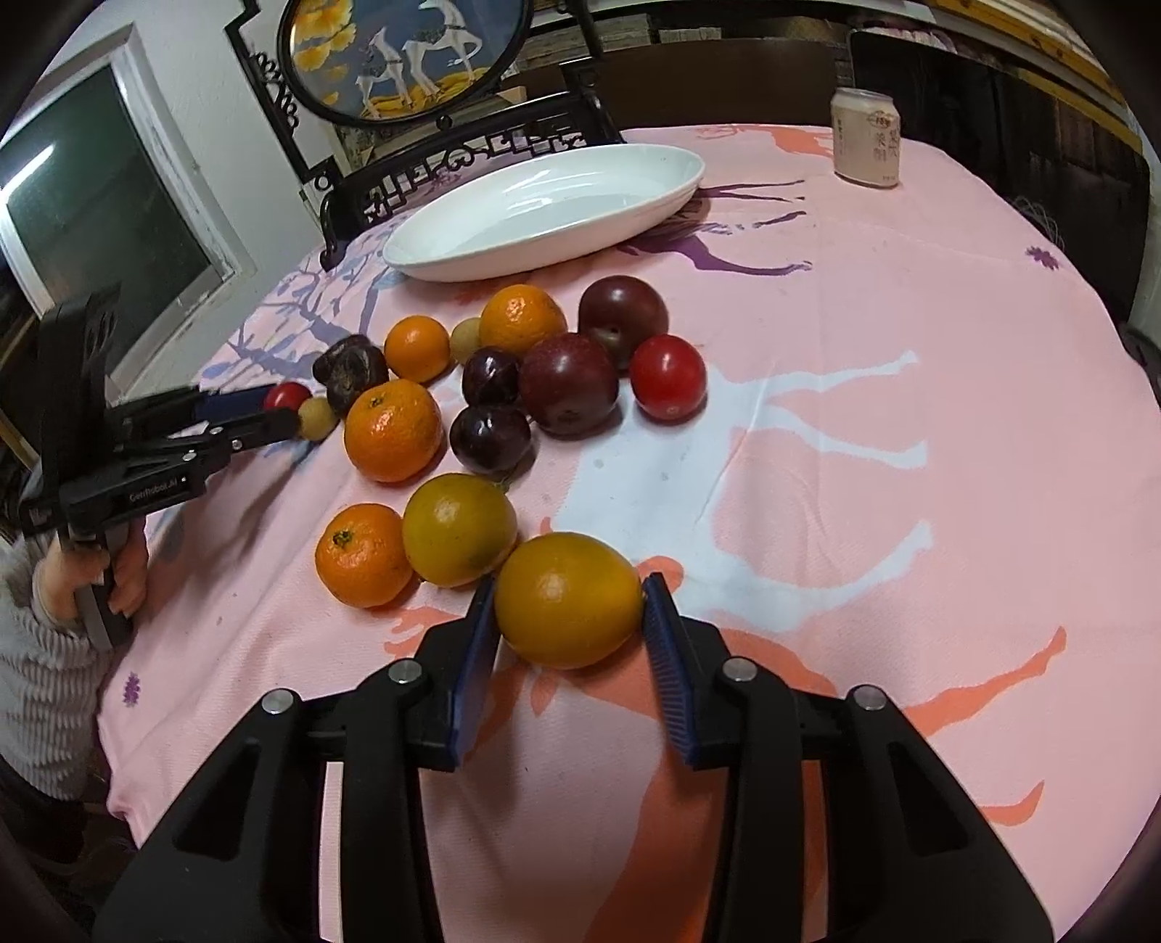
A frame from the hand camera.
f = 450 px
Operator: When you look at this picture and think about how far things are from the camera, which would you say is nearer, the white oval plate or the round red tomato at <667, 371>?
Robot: round red tomato
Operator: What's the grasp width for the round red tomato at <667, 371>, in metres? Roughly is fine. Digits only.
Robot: 0.03
